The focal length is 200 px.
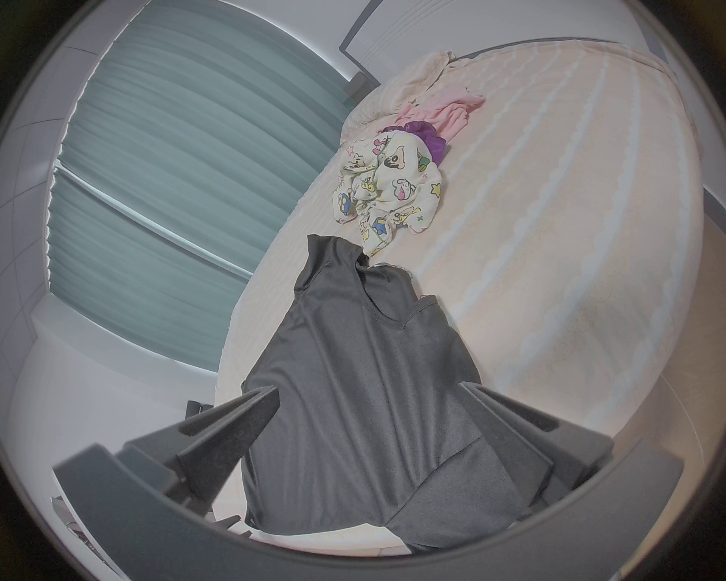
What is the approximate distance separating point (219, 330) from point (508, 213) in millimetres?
2393

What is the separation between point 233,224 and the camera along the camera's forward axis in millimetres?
1359

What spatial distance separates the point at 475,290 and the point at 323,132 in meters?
1.681

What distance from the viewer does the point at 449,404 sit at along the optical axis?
145 millimetres

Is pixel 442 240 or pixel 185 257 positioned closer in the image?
pixel 442 240

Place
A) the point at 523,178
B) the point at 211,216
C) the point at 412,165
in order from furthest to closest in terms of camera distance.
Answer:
1. the point at 211,216
2. the point at 412,165
3. the point at 523,178

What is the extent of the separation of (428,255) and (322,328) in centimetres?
21.3

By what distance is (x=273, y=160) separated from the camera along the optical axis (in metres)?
1.233

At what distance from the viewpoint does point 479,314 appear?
6.62 inches

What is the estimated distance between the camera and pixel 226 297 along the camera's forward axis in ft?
5.395

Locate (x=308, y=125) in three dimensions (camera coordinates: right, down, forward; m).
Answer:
(-0.412, -1.252, 1.182)

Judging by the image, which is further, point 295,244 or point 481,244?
point 295,244

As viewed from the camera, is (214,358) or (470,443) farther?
(214,358)

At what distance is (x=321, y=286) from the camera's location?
1.284ft

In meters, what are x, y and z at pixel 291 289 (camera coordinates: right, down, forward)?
(-0.205, -0.003, 0.549)

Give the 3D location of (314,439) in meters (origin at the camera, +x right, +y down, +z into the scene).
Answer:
(-0.070, 0.215, 0.239)

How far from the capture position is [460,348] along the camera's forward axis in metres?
0.161

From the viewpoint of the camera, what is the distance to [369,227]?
1.040 ft

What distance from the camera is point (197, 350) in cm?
178.3

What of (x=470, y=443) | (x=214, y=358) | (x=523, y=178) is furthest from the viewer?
(x=214, y=358)

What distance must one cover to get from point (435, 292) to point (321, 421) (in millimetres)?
233

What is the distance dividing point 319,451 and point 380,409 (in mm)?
126

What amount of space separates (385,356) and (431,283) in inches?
3.98
